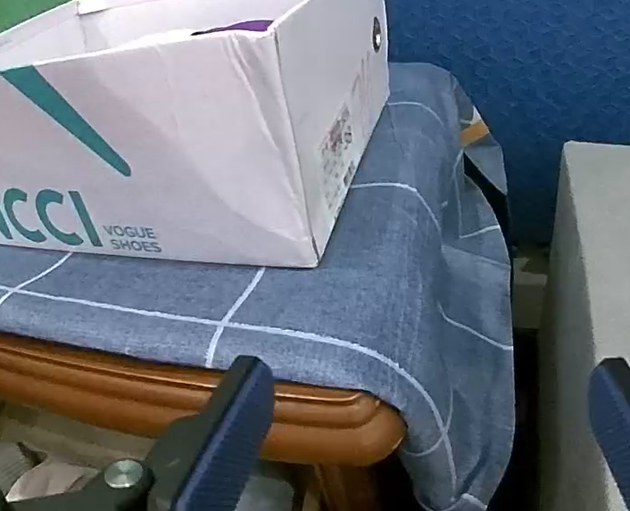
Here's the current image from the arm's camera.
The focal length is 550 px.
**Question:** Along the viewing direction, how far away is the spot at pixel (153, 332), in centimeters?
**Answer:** 24 centimeters

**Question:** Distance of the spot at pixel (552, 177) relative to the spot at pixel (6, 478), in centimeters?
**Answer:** 65 centimeters

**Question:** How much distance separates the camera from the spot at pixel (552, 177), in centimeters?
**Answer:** 57 centimeters

